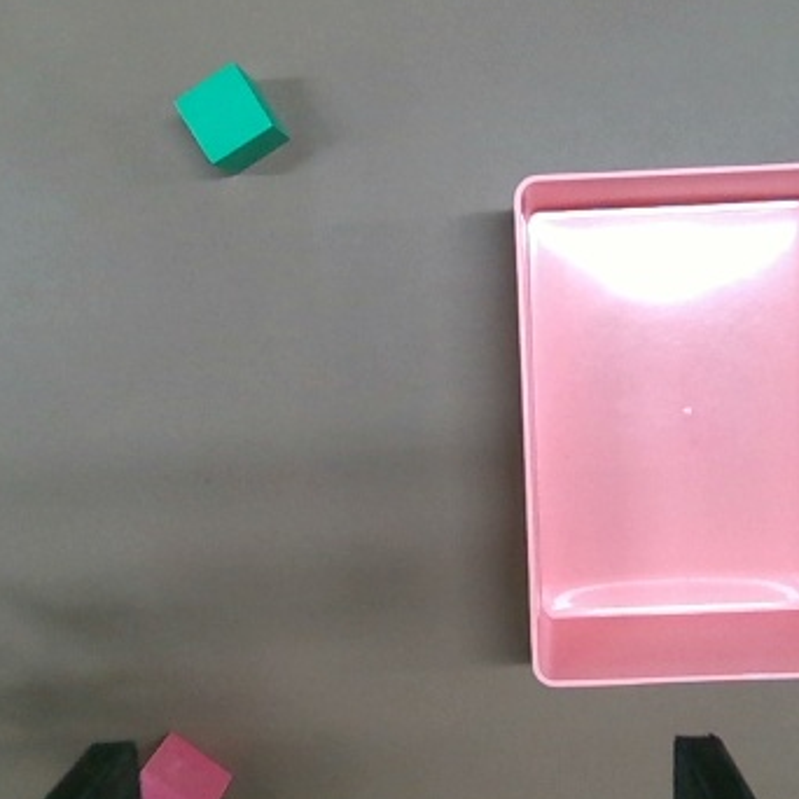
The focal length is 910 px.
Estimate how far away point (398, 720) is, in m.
0.696
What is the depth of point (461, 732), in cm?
69.5
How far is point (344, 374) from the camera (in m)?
0.662
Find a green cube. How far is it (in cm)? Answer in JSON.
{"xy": [225, 113], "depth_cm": 58.8}
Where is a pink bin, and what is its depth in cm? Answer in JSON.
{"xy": [720, 318], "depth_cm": 64.4}
